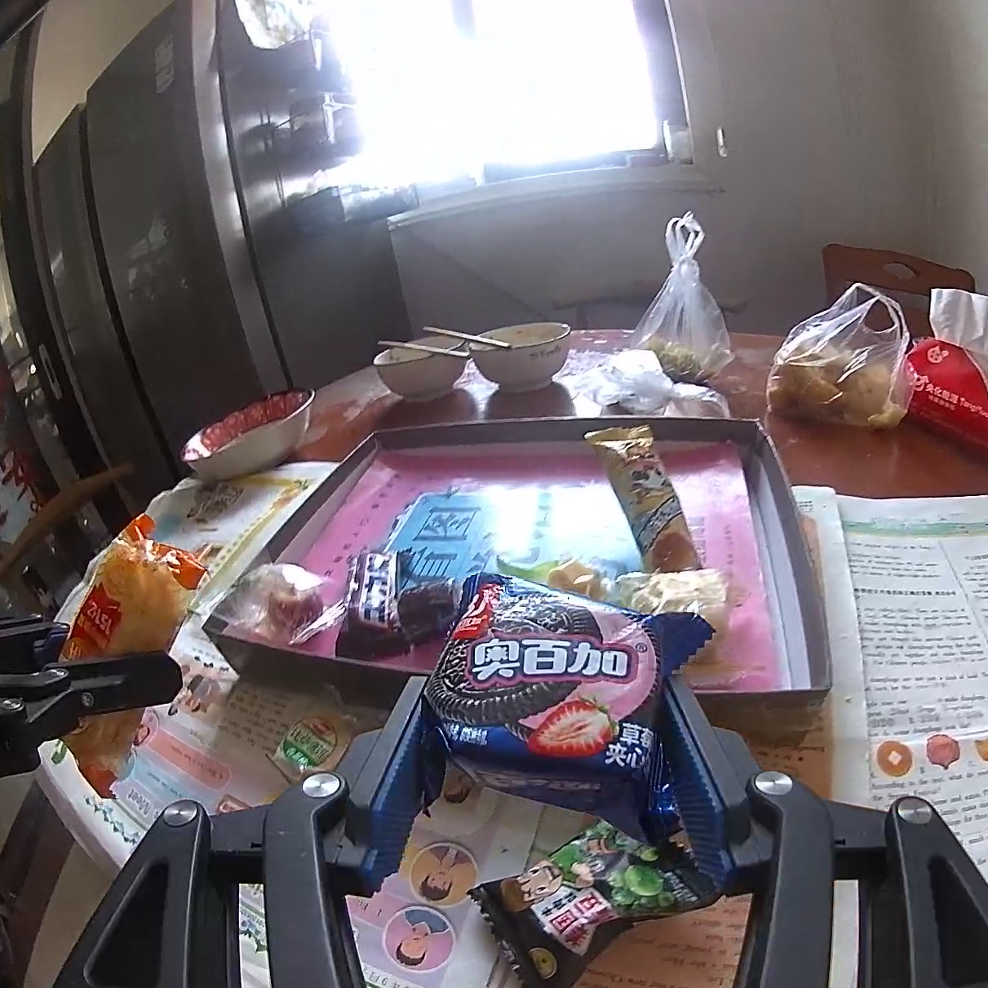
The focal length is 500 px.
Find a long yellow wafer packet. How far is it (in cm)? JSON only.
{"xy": [644, 494], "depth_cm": 25.3}
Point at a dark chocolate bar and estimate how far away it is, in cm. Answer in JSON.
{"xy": [384, 606], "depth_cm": 24.3}
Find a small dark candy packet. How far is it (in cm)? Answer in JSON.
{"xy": [587, 900], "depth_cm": 12.8}
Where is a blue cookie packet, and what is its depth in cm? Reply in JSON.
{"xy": [555, 681], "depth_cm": 10.1}
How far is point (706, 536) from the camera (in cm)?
27.6
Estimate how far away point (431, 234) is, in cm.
117.6
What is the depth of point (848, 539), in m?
0.273
